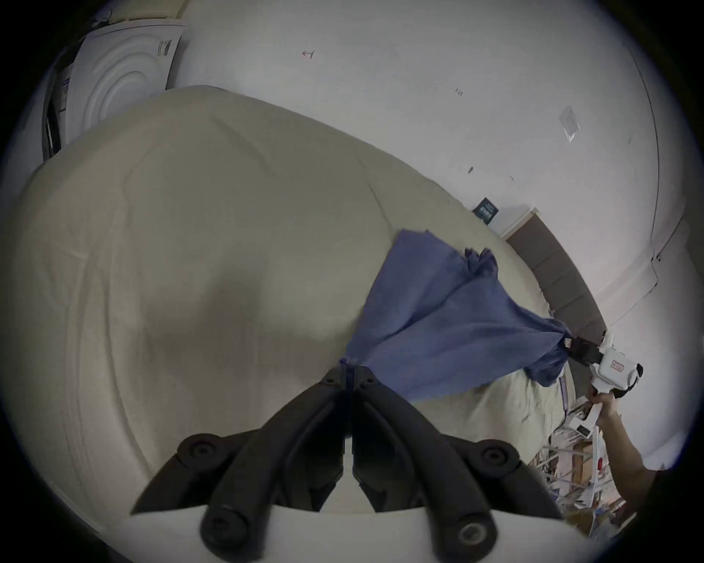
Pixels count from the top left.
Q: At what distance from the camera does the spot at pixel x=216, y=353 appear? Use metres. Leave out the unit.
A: 0.127
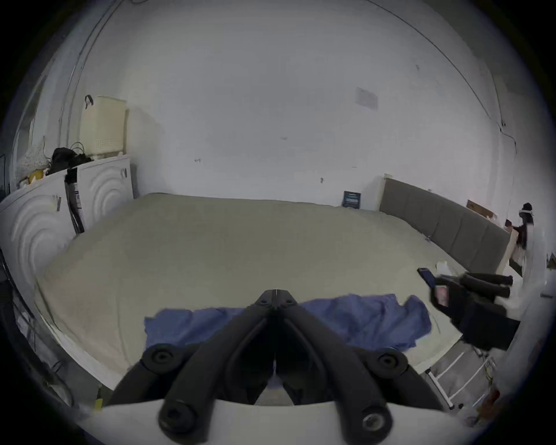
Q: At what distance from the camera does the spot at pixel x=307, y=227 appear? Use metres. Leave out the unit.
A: 0.807
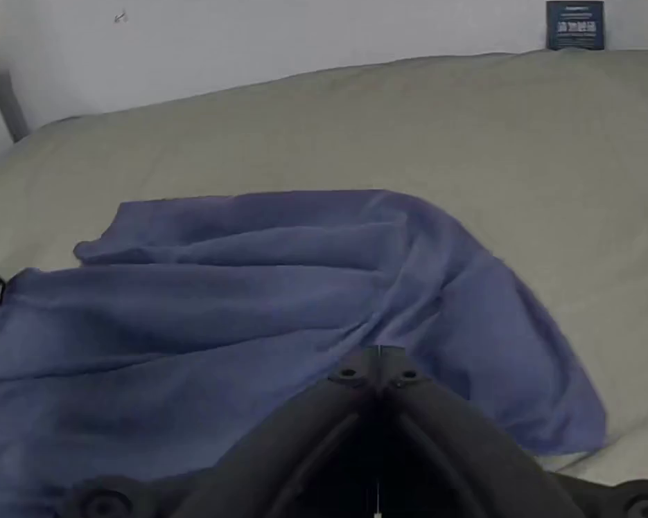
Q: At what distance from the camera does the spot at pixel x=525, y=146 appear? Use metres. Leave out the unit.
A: 0.447
